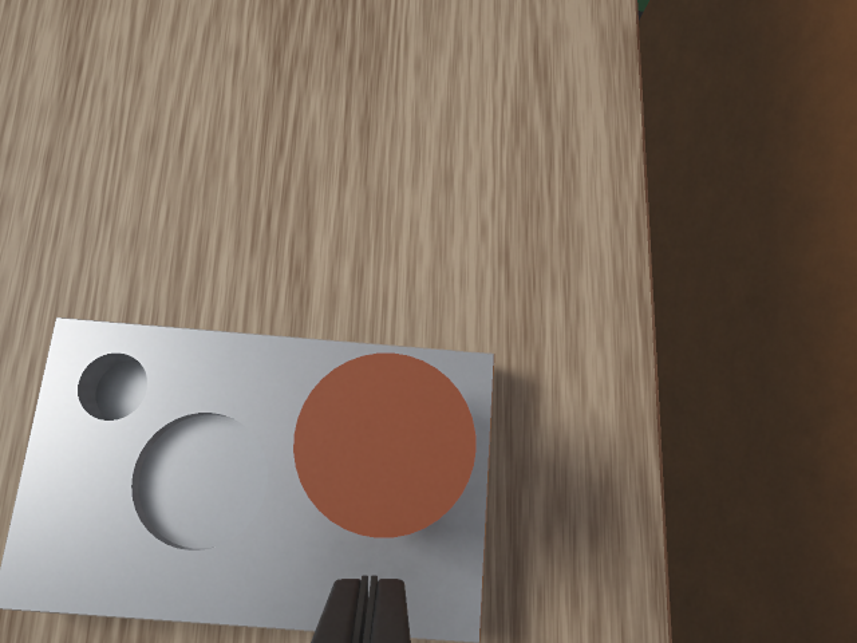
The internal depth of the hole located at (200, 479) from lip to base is 0.6 centimetres.
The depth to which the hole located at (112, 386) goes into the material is 1.4 centimetres.
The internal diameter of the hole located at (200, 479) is 4.5 centimetres.
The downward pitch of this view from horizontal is 75°.
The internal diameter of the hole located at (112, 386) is 2.4 centimetres.
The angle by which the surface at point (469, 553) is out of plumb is 90°.
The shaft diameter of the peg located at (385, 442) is 4.8 centimetres.
